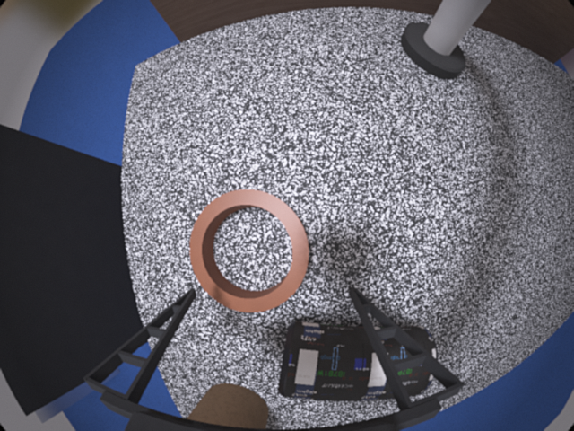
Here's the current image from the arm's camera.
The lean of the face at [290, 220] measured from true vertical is 90°.
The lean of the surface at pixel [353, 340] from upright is 23°.
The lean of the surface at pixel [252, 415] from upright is 2°.
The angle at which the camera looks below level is 84°.
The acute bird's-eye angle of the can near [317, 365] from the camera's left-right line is 6°.
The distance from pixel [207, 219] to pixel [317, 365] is 14 centimetres.
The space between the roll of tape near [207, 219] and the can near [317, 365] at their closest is 2 centimetres.
